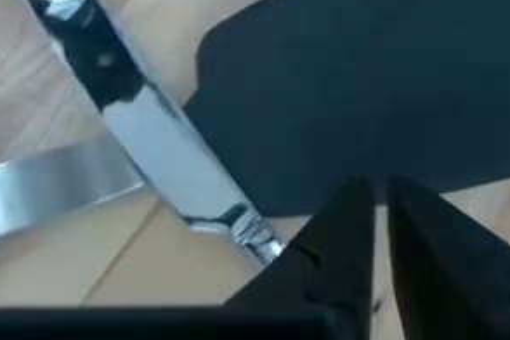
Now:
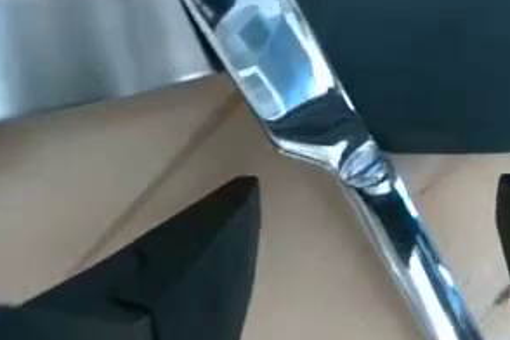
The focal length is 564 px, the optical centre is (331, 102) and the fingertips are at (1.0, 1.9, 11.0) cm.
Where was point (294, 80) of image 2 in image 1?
[199, 182]
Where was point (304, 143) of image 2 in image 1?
[207, 220]
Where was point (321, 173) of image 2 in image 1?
[220, 238]
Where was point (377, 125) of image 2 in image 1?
[262, 203]
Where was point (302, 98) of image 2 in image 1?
[206, 192]
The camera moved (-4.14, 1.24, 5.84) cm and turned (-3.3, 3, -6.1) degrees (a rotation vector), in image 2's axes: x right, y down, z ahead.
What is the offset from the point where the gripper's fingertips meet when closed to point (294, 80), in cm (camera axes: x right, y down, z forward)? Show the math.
Same point in image 1: (199, 182)
Lens distortion: small
With the camera's turn undone = (199, 182) rotated by (3.3, -3, 6.1) degrees = (162, 134)
Shift in x = 162 - 294 = -132 px
Pixels from centre = 162 - 331 = -169 px
Depth = (focal length · move right - pixels from centre · move ahead) / shift = (564 · (-4.14) - (-169) · 5.84) / (-132) = (-2334.96 - (-986.96)) / (-132) = -1348 / (-132) = 10.2 cm
Right of the camera = (x - centre x) · depth / focal length = (294 - 331) · 10.2 / 564 = -0.7 cm
Down from the camera = (y - centre y) · depth / focal length = (80 - 102) · 10.2 / 564 = -0.4 cm
Offset = (right, down, depth) - fingertips = (-0.7, -0.4, 10.2) - (1.0, 1.9, 11.0) = (-1.7, -2.3, -0.8) cm
If I closed now, would that point be between the fingertips? no
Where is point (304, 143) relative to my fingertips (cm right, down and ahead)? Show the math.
Same point in image 1: (207, 220)
Lens distortion: small
With the camera's turn undone = (207, 220) rotated by (3.3, -3, 6.1) degrees = (167, 172)
Shift in x = 167 - 304 = -137 px
Pixels from centre = 167 - 331 = -164 px
Depth = (focal length · move right - pixels from centre · move ahead) / shift = (564 · (-4.14) - (-164) · 5.84) / (-137) = (-2334.96 - (-957.76)) / (-137) = -1377.2 / (-137) = 10.1 cm
Right of the camera = (x - centre x) · depth / focal length = (304 - 331) · 10.1 / 564 = -0.5 cm
Down from the camera = (y - centre y) · depth / focal length = (143 - 102) · 10.1 / 564 = 0.7 cm
Offset = (right, down, depth) - fingertips = (-0.5, 0.7, 10.1) - (1.0, 1.9, 11.0) = (-1.5, -1.2, -0.9) cm
If I closed now, would that point be between the fingertips? maybe
